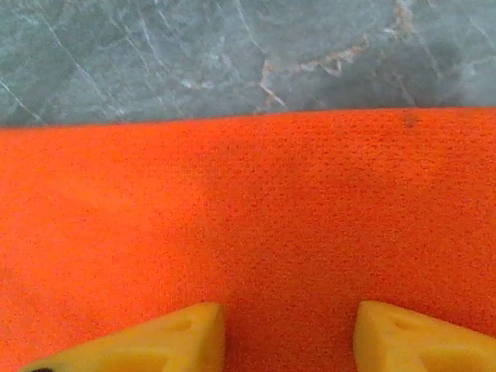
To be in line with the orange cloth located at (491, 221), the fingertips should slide 1.5 in to the right.
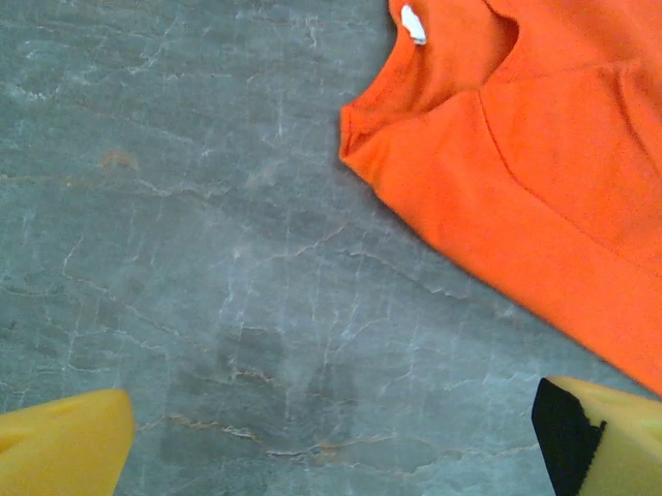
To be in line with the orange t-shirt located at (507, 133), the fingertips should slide 4.3 in to the right.
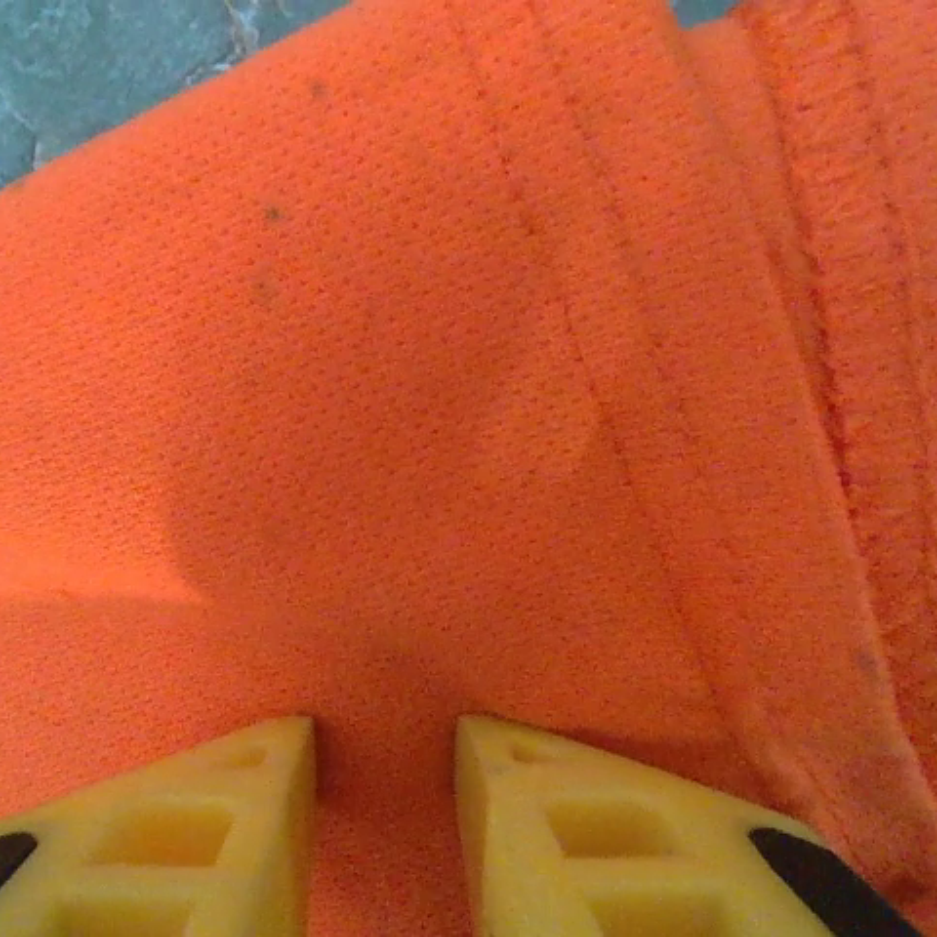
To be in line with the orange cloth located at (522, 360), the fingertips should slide 0.5 in to the right.
